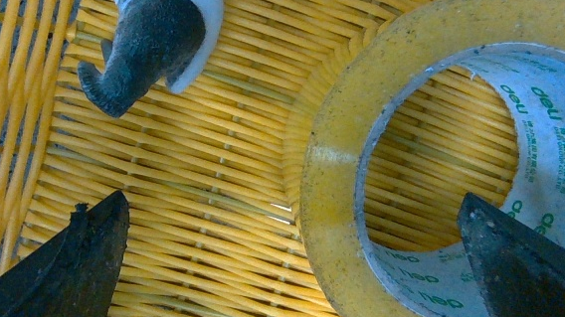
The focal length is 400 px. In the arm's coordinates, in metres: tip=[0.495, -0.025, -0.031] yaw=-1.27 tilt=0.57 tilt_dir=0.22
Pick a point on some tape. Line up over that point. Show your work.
Tape: pixel (329, 190)
Spot straight below the gripper: (293, 206)
Error right in the image ≈ 0.010 m
Error up in the image ≈ 0.004 m
Image right, in the arm's axes = (cos(yaw), sin(yaw)) = (cos(-1.27), sin(-1.27)) = (0.296, -0.955)
Image up, in the arm's axes = (-sin(yaw), cos(yaw)) = (0.955, 0.296)
Move = error right * image right + error up * image up = 0.010 * (0.296, -0.955) + 0.004 * (0.955, 0.296) = (0.007, -0.008) m
Target = tip + move = (0.495, -0.025) + (0.007, -0.008) = (0.502, -0.033) m
Length of the move = sqrt(0.007^2 + (-0.008)^2) = 0.011 m
Lined up to begin with (within 0.02 m)? 0.011 < 0.02, so yes
